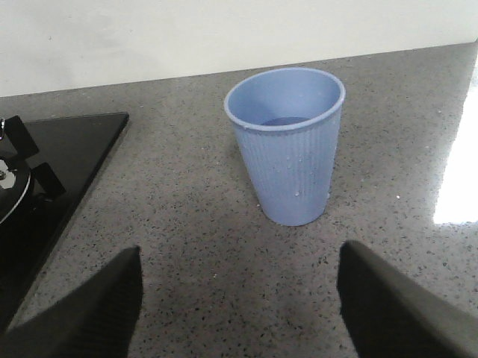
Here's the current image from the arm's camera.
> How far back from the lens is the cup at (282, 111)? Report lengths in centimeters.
30.1 cm
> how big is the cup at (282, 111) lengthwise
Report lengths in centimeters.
11.9 cm
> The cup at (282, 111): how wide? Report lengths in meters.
0.070 m
